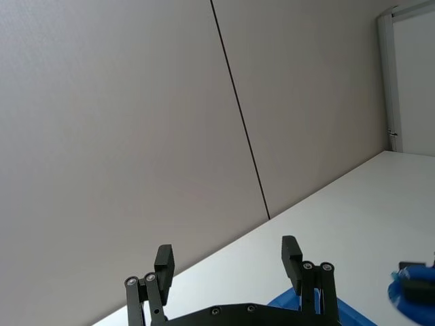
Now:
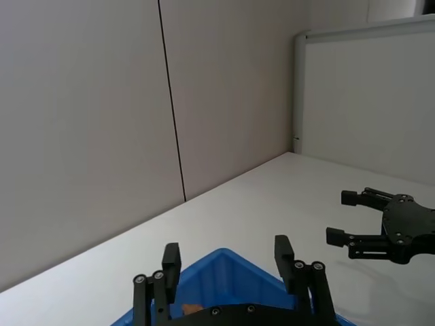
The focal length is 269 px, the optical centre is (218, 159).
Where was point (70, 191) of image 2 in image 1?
[159, 218]
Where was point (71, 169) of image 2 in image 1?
[157, 199]
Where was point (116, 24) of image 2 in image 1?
[181, 59]
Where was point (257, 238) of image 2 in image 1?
[352, 262]
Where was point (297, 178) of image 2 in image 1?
[399, 184]
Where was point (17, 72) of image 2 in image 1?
[106, 122]
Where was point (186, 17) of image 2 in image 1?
[247, 33]
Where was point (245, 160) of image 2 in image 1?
[332, 167]
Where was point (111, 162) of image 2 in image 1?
[191, 188]
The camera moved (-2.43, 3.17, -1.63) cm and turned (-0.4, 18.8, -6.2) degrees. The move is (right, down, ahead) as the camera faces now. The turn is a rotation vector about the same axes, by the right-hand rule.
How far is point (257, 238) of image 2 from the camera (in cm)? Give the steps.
Match in image 1: (352, 262)
Lens distortion: small
Corrected for the turn = (352, 262) rotated by (0.4, -18.8, 6.2) degrees = (244, 259)
Disparity in y = 259 - 238 = 21 px
Pixels from centre = 259 - 159 = 100 px
Depth = (focal length * move down - pixels from centre * move ahead) / disparity = (269 * 3.17 - 100 * (-1.63)) / 21 = (852.73 - (-163)) / 21 = 1015.73 / 21 = 48.4 cm
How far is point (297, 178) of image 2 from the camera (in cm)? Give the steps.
Match in image 1: (399, 184)
Lens distortion: small
Corrected for the turn = (399, 184) rotated by (0.4, -18.8, 6.2) degrees = (288, 191)
Disparity in y = 191 - 178 = 13 px
Pixels from centre = 191 - 159 = 32 px
Depth = (focal length * move down - pixels from centre * move ahead) / disparity = (269 * 3.17 - 32 * (-1.63)) / 13 = (852.73 - (-52.16)) / 13 = 904.89 / 13 = 69.6 cm
